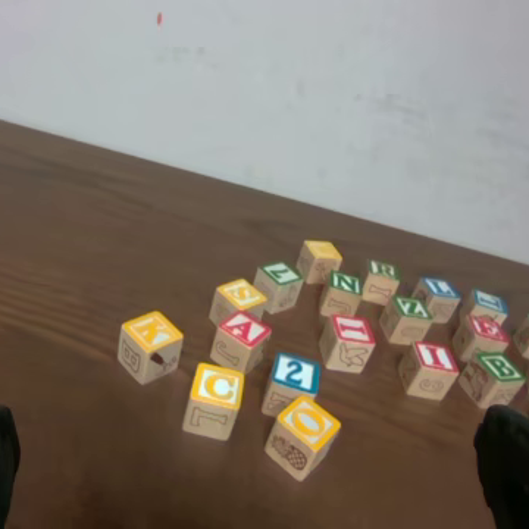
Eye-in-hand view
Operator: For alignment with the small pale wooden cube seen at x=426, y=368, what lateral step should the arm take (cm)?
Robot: Right 13.3 cm
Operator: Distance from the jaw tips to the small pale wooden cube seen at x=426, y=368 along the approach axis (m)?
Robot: About 0.206 m
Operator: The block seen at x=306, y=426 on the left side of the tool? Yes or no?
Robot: No
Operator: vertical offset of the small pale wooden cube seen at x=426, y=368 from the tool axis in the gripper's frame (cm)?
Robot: Down 14.6 cm
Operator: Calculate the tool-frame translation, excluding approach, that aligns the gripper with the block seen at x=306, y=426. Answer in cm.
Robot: Right 3.7 cm, down 13.1 cm
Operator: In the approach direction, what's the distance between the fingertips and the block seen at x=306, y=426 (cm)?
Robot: About 13.4 cm
